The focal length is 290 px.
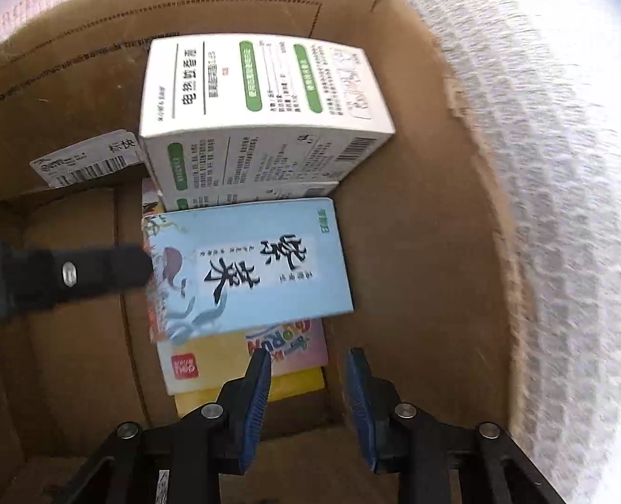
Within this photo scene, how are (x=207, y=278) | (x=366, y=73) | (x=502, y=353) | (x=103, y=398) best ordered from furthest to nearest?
(x=103, y=398) > (x=207, y=278) > (x=366, y=73) > (x=502, y=353)

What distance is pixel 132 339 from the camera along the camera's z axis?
7.75 inches

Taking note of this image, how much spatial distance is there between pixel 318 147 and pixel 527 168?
3.17 inches

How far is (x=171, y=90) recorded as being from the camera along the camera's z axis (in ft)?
0.263

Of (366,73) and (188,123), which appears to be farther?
(366,73)

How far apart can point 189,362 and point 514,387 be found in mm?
203

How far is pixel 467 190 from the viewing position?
0.091 m

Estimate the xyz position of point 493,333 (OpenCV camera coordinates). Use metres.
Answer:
(0.065, 0.027, 0.084)

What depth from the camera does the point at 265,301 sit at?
146 mm

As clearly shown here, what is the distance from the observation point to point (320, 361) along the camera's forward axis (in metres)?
0.216

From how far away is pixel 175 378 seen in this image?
18.3 cm

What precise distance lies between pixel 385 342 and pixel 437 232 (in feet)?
0.217

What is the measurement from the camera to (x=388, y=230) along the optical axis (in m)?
0.131

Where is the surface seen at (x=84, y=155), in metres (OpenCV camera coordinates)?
(-0.140, -0.065, 0.132)

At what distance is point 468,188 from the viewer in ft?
0.297

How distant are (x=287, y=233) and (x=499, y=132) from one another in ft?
0.378

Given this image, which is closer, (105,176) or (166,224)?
(166,224)

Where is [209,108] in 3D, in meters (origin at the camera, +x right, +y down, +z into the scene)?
(-0.034, -0.049, 0.084)

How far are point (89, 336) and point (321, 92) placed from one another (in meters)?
0.242

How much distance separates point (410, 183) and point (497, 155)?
4.0 centimetres

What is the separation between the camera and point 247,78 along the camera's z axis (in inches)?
3.57

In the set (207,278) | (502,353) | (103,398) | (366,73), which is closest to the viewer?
(502,353)
